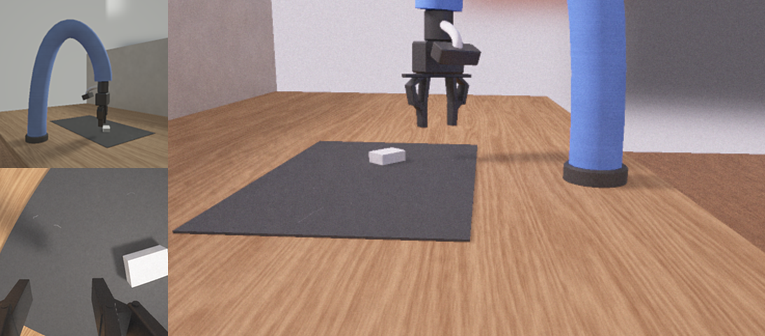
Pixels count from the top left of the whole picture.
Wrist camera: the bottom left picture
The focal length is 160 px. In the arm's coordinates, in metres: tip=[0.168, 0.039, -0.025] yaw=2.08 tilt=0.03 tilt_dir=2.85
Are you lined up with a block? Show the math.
Block: at (146, 265)
Going straight down, the gripper lands at: (62, 267)
Error right in the image ≈ 0.087 m
Error up in the image ≈ 0.005 m
Image right, in the arm's axes = (cos(yaw), sin(yaw)) = (cos(2.08), sin(2.08)) = (-0.487, 0.873)
Image up, in the arm's axes = (-sin(yaw), cos(yaw)) = (-0.873, -0.487)
Move = error right × image right + error up × image up = 0.087 × (-0.487, 0.873) + 0.005 × (-0.873, -0.487) = (-0.047, 0.074) m
New position = tip + move = (0.168, 0.039) + (-0.047, 0.074) = (0.121, 0.113) m
Distance to move = √((-0.047)² + 0.074²) = 0.088 m
Lined up (within 0.02 m)? 0.088 ≥ 0.02, so no
